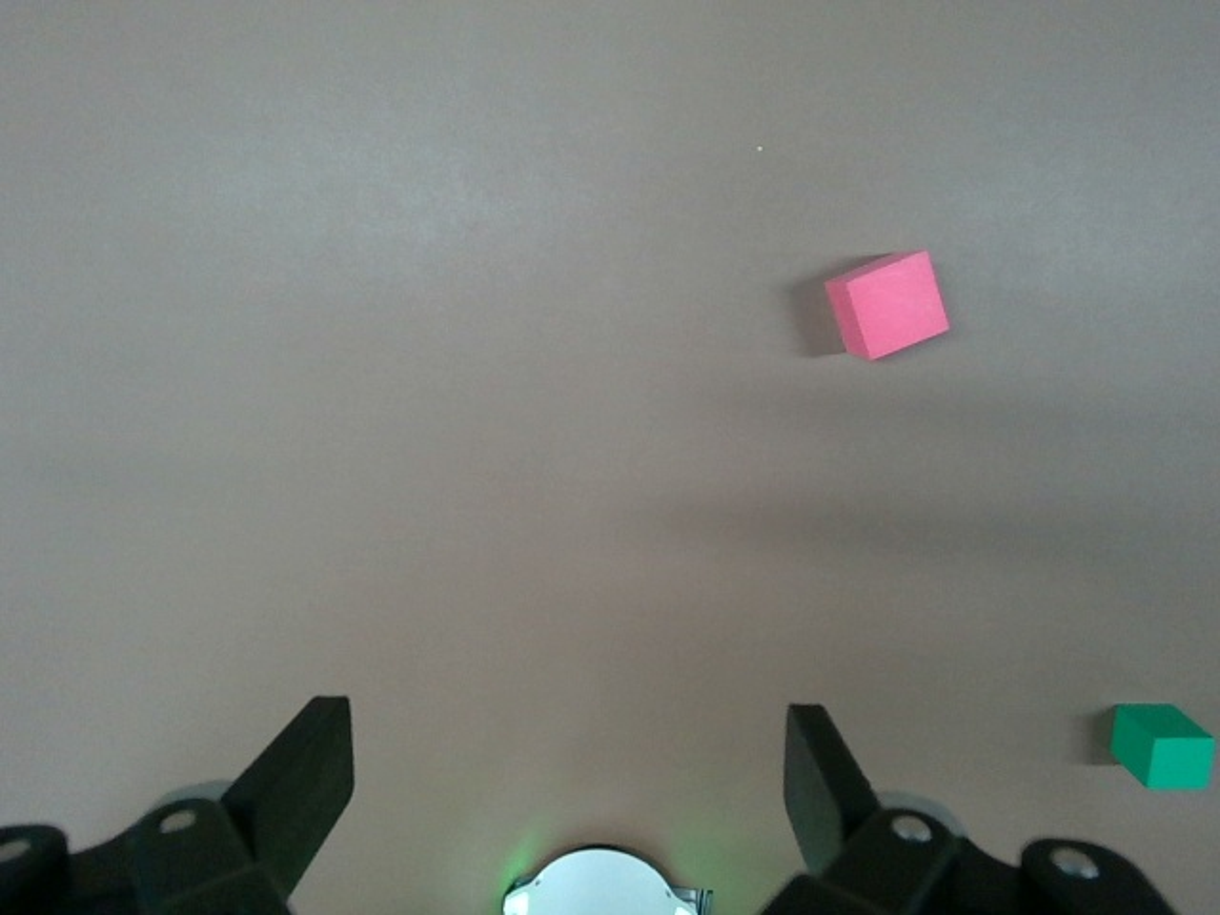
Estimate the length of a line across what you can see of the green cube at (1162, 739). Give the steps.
Actual size ≈ 6.9 cm
Edge pixels: (1162, 706), (1162, 790)
Apparent size = 790 − 706 = 84 px
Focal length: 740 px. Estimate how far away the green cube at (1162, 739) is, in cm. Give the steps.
Distance from the camera = focal length × actual size / apparent size = 740 × 6.9 / 84 = 60.8 cm
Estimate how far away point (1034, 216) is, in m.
0.56
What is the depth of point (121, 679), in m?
0.68
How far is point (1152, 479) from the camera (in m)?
0.60
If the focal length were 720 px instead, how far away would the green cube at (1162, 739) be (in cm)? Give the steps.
Distance from the camera = focal length × actual size / apparent size = 720 × 6.9 / 84 = 59.1 cm
